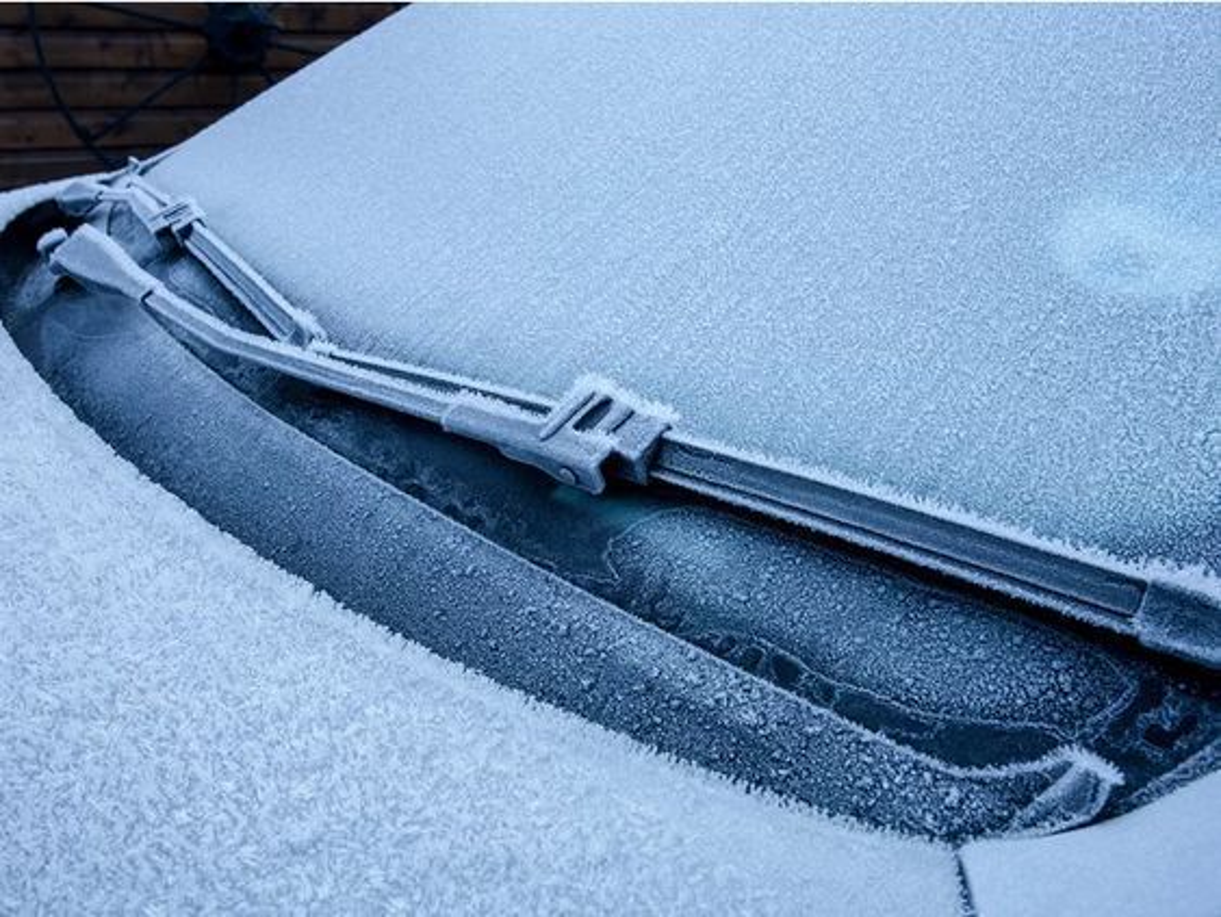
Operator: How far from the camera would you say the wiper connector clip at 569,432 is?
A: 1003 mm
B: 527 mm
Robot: B
